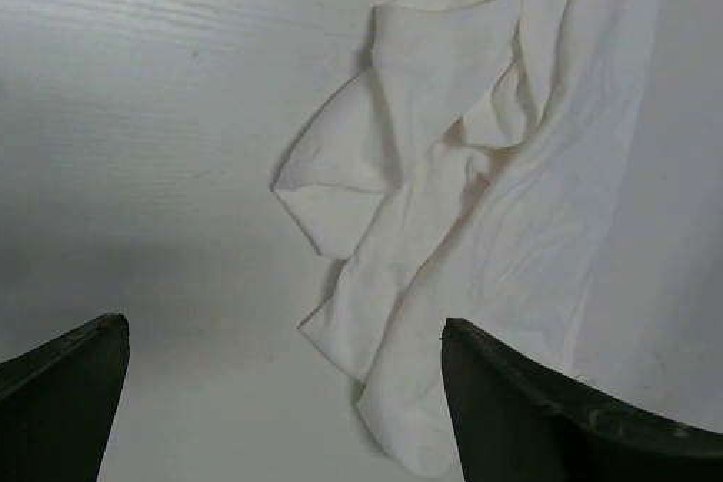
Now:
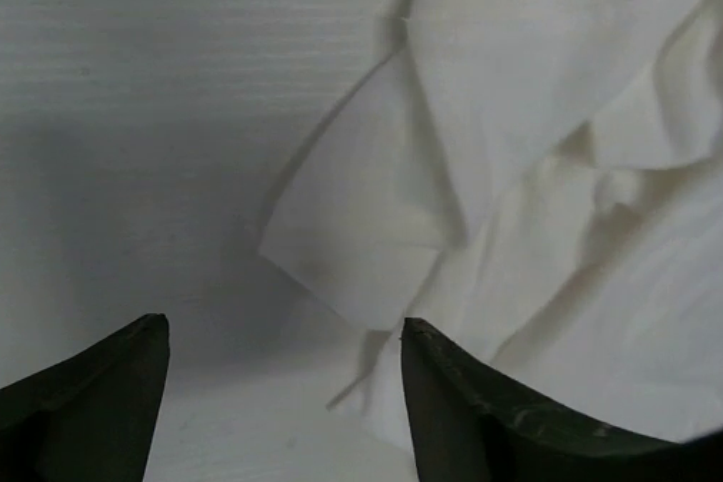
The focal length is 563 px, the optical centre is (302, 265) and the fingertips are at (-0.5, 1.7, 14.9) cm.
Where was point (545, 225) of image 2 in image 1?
[439, 185]
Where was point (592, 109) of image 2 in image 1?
[463, 109]
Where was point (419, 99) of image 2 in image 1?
[378, 94]
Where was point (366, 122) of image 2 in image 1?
[347, 107]
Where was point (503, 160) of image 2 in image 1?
[420, 136]
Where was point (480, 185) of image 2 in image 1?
[409, 147]
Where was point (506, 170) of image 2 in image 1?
[422, 143]
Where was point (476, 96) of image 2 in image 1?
[408, 93]
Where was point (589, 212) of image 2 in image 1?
[463, 178]
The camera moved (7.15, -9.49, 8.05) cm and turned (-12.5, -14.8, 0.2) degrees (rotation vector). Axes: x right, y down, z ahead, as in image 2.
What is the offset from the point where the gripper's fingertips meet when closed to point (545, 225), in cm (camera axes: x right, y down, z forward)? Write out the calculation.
Same point in image 1: (439, 185)
Lens distortion: small
Corrected for the turn = (439, 185) rotated by (12.5, 14.8, -0.2) degrees = (622, 35)
Parallax in y = 35 − 225 = -190 px
Pixels from centre = 35 − 265 = -230 px
Depth = (focal length × move down − pixels from centre × move ahead) ÷ parallax = (563 × (-9.49) − (-230) × 8.05) ÷ (-190) = (-5342.87 − (-1851.5)) ÷ (-190) = -3491.37 ÷ (-190) = 18.4 cm
Right of the camera = (x − centre x) × depth ÷ focal length = (545 − 302) × 18.4 ÷ 563 = 7.9 cm
Down from the camera = (y − centre y) × depth ÷ focal length = (225 − 265) × 18.4 ÷ 563 = -1.3 cm
From the fingertips = (right, down, depth) − fingertips = (7.9, -1.3, 18.4) − (-0.5, 1.7, 14.9) = (8.4, -3.0, 3.5) cm
Between the fingers? no
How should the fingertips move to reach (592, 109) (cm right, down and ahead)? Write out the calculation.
Same point in image 1: (463, 109)
Lens distortion: small
Corrected for the turn = (463, 109) rotated by (12.5, 14.8, -0.2) degrees = (663, -67)
Parallax in y = -67 − 109 = -176 px
Pixels from centre = -67 − 265 = -332 px
Depth = (focal length × move down − pixels from centre × move ahead) ÷ parallax = (563 × (-9.49) − (-332) × 8.05) ÷ (-176) = (-5342.87 − (-2672.6)) ÷ (-176) = -2670.27 ÷ (-176) = 15.2 cm
Right of the camera = (x − centre x) × depth ÷ focal length = (592 − 302) × 15.2 ÷ 563 = 7.8 cm
Down from the camera = (y − centre y) × depth ÷ focal length = (109 − 265) × 15.2 ÷ 563 = -4.2 cm
From the fingertips = (right, down, depth) − fingertips = (7.8, -4.2, 15.2) − (-0.5, 1.7, 14.9) = (8.3, -5.9, 0.3) cm
Between the fingers? no
